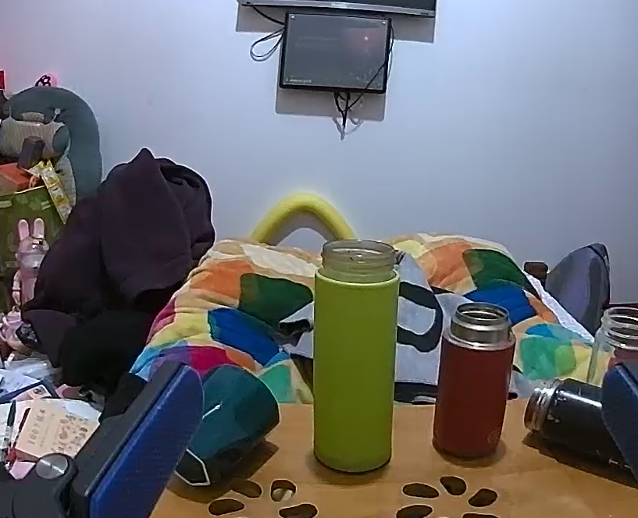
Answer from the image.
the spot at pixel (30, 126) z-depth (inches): 62.7
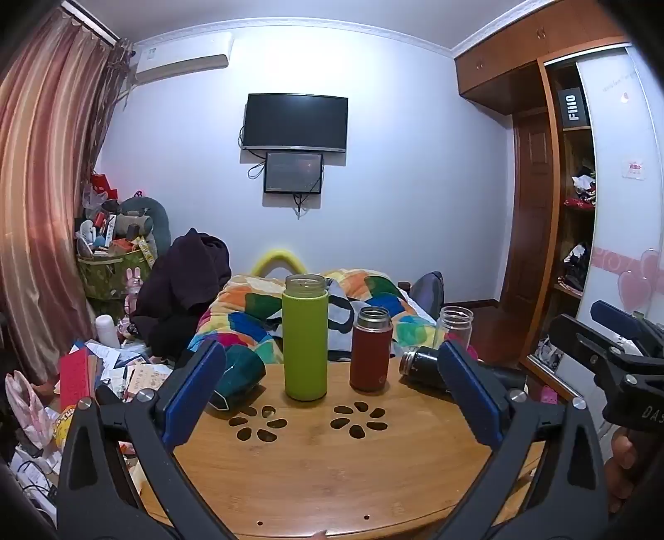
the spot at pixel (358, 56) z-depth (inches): 60.7
